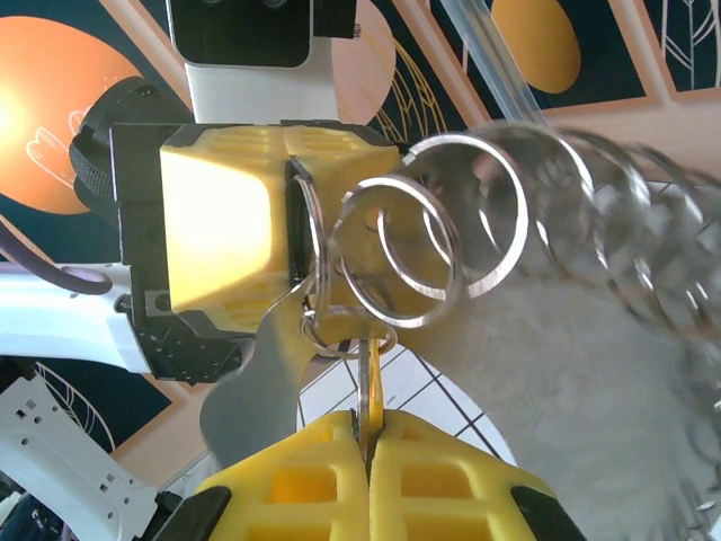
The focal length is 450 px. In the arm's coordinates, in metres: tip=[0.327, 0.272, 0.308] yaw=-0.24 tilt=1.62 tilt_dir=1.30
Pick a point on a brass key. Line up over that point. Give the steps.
Brass key: at (370, 383)
Going straight down, the gripper lands at: (370, 439)
Offset right in the picture: about 0.010 m
Offset up in the picture: about -0.002 m
Picture right, in the arm's axes = (cos(yaw), sin(yaw)) = (cos(-0.24), sin(-0.24)) = (0.971, -0.238)
Picture up, in the arm's axes = (-sin(yaw), cos(yaw)) = (0.238, 0.971)
Move = offset right * picture right + offset up * picture up = 0.010 * (0.971, -0.238) + (-0.002) * (0.238, 0.971) = (0.009, -0.004) m
Target = tip + move = (0.327, 0.272) + (0.009, -0.004) = (0.336, 0.268) m
Distance to move = sqrt(0.009^2 + (-0.004)^2) = 0.010 m
Lined up before moving (within 0.02 m)? 0.010 < 0.02, so yes
